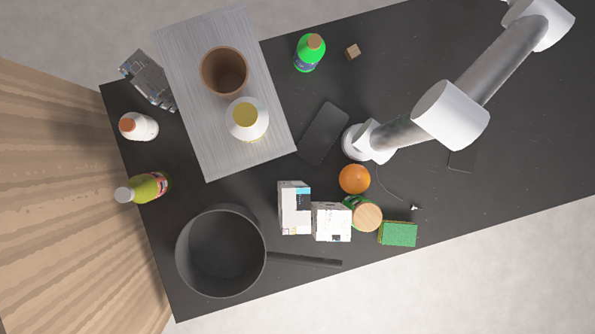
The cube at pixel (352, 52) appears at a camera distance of 0.852 m.
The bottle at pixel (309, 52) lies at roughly 0.742 m from the camera.
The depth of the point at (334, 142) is 0.878 m.
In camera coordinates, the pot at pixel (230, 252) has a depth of 0.866 m.
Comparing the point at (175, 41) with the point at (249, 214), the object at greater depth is the point at (249, 214).
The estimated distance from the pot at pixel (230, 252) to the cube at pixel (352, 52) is 0.580 m.
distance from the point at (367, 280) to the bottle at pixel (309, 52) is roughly 1.138 m
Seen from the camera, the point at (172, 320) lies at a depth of 1.465 m.
